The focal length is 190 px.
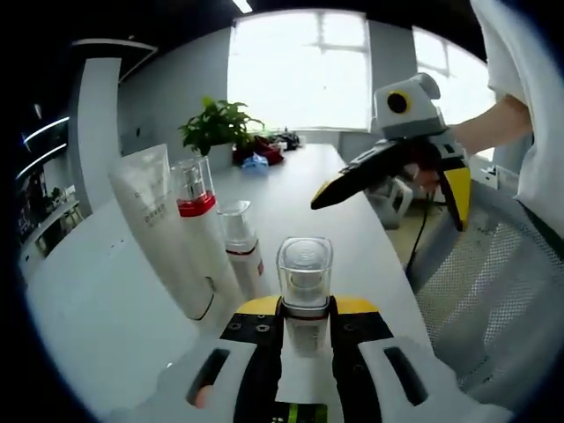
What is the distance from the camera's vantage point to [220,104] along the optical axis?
747 millimetres

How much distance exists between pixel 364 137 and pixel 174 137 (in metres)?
2.44

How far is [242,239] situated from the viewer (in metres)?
0.16

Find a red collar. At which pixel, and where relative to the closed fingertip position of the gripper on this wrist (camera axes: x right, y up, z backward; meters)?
(196, 206), offset (-0.092, 0.060, -0.026)

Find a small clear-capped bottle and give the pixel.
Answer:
(240, 251)

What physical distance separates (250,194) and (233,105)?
56.7cm

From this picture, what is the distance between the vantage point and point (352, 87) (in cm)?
173.7

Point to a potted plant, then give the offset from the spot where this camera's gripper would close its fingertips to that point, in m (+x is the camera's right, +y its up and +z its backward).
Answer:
[216,128], offset (-0.373, 0.445, -0.580)

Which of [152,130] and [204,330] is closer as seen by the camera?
[204,330]

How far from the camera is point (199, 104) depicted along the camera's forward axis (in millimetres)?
1836

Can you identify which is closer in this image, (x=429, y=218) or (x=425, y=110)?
(x=425, y=110)

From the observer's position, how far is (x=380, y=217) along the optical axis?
3.634ft

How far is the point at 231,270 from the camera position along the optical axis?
0.20 m

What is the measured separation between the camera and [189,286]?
5.22 inches

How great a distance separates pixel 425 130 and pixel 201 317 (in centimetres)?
30.2

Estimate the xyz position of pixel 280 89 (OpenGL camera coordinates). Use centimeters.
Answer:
(-23.2, 149.0, -180.9)

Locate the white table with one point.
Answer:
[97,308]

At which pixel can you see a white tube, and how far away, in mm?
[157, 225], 103 mm

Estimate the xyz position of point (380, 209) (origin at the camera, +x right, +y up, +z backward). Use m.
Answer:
(0.545, 0.051, -1.196)

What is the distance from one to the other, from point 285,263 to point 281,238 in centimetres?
24.0

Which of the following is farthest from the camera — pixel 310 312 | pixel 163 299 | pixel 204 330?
pixel 163 299

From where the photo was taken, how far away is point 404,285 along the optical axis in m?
0.22

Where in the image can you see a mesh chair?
(476,300)
